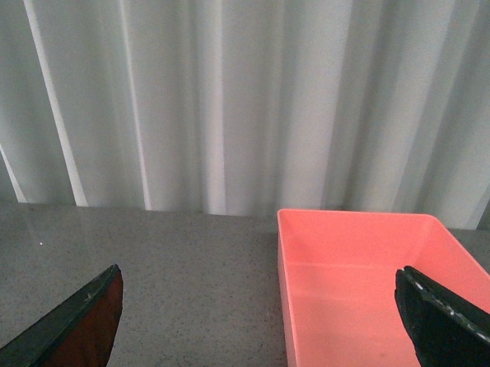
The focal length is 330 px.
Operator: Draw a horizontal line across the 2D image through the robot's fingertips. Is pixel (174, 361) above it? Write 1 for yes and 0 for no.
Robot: 0
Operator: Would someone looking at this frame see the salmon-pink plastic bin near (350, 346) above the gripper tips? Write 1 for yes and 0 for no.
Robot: 0
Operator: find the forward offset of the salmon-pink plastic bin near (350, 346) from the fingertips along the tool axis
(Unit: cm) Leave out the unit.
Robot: 18.9
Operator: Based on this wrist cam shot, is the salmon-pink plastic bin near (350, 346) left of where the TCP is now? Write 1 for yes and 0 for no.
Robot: 0
